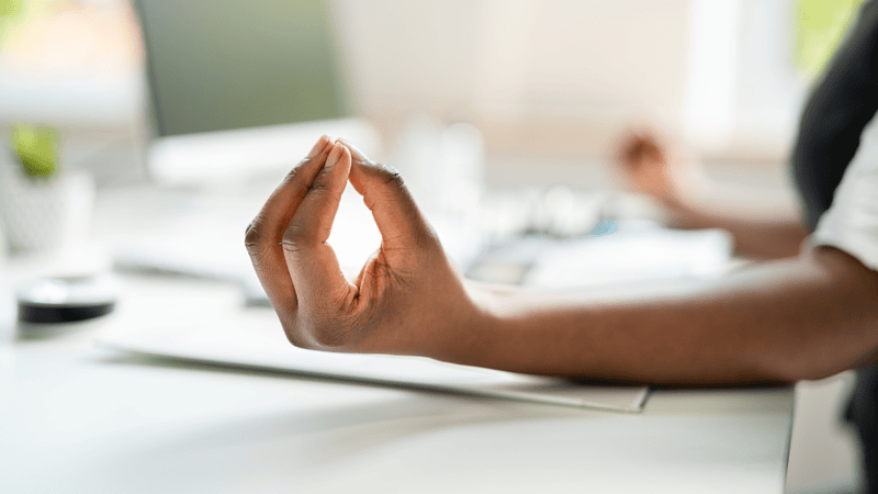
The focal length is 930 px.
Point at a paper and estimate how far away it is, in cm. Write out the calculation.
Location: (358, 367)
Opposite edges: (99, 340), (643, 402)
Span in pixels = √((643 − 99)² + (402 − 340)²) = 548 px
Real span ≈ 29.2 cm
Depth = focal length × real span / span in pixels = 930 × 29.2 / 548 = 49.6 cm
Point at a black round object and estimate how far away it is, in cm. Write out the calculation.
Location: (66, 299)
Opposite edges: (19, 304), (115, 293)
Span in pixels = √((115 − 19)² + (304 − 293)²) = 97 px
Real span ≈ 6.0 cm
Depth = focal length × real span / span in pixels = 930 × 6.0 / 97 = 57.5 cm
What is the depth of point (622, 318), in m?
0.48
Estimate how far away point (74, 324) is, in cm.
56.9
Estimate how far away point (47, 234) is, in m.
0.78
